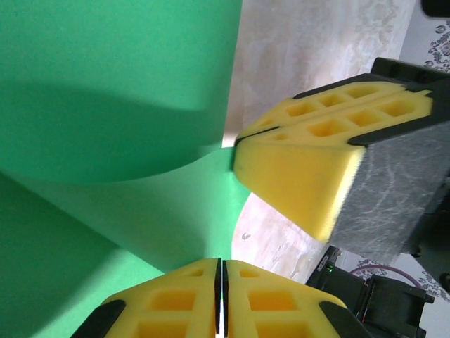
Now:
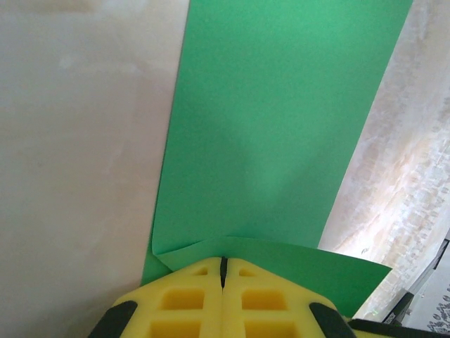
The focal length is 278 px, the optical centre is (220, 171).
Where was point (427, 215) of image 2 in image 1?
hidden
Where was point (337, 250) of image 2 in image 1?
hidden
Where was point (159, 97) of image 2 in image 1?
out of view
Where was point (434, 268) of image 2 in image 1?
hidden
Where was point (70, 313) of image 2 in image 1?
out of view
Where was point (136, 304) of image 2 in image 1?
on the gripper
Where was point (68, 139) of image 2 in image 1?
out of view
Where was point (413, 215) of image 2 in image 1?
hidden
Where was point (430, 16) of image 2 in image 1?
out of view
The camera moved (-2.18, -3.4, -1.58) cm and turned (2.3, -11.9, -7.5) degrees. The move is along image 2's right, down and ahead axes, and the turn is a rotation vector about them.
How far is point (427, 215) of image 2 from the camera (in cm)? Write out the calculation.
Match in image 1: hidden, so can't triangulate
Depth by eye ≈ 31.4 cm
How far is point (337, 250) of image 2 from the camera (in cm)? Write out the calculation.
Match in image 1: hidden, so can't triangulate
Depth by eye ≈ 16.6 cm
